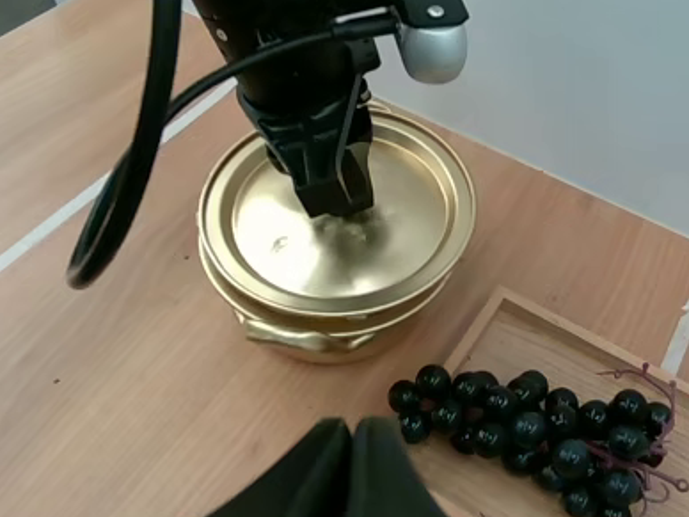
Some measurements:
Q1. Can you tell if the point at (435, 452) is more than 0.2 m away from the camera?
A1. yes

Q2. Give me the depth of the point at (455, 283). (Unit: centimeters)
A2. 51.1 cm

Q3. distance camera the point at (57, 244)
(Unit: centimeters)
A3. 54.0 cm

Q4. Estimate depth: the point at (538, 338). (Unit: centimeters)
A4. 46.7 cm

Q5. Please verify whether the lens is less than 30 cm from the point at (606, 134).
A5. no

